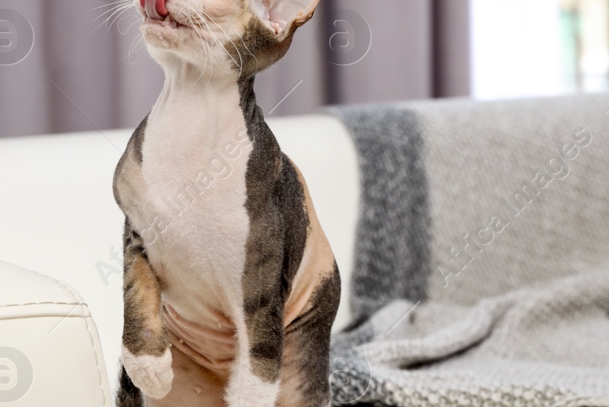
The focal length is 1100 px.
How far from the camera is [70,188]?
140 centimetres

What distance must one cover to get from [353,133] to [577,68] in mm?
1526

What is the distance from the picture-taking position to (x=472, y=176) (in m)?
1.67

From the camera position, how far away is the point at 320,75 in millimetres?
2404

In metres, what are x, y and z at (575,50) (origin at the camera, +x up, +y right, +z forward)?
(0.41, 0.72, 3.05)

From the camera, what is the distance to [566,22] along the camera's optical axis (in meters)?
3.05

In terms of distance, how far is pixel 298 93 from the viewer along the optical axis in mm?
2369

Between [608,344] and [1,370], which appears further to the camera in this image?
[608,344]

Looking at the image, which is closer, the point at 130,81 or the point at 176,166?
the point at 176,166

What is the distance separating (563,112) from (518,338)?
395 millimetres

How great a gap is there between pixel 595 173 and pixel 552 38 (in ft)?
2.92

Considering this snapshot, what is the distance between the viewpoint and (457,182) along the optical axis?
166 centimetres

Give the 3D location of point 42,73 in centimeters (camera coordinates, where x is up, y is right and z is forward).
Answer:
(28, -56, 231)

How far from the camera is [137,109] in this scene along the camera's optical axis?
2.32 meters

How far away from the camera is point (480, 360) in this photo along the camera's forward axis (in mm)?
1457

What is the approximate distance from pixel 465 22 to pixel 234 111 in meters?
1.63

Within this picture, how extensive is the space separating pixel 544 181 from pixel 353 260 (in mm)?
311

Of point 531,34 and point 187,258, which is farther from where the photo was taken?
point 531,34

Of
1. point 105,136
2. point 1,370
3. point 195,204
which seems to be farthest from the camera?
point 105,136

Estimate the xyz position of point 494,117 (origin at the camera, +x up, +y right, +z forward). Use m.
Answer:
(0.13, 0.28, 1.72)

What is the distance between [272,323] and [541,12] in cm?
182

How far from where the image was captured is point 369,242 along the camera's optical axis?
1614mm

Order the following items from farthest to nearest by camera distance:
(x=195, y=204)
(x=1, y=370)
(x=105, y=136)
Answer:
(x=105, y=136)
(x=195, y=204)
(x=1, y=370)
